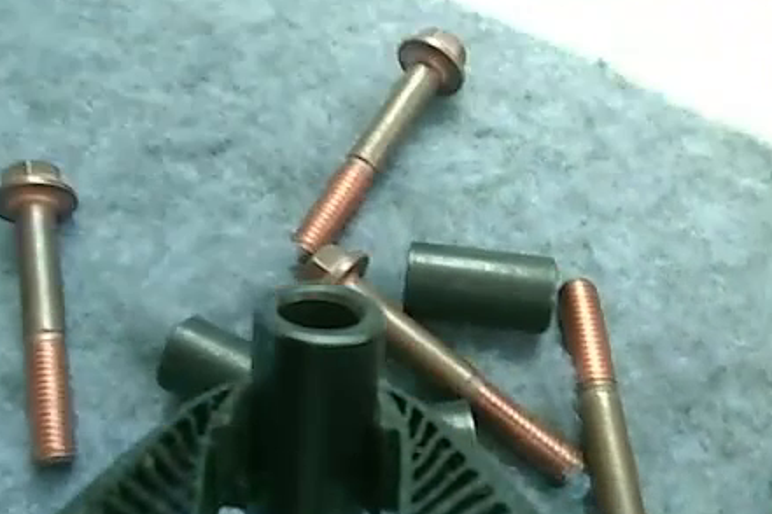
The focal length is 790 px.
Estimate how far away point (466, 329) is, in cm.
19.1
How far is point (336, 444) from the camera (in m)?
0.113
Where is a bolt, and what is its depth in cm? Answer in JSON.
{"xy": [34, 196], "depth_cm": 19.7}
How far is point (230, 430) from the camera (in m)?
0.113
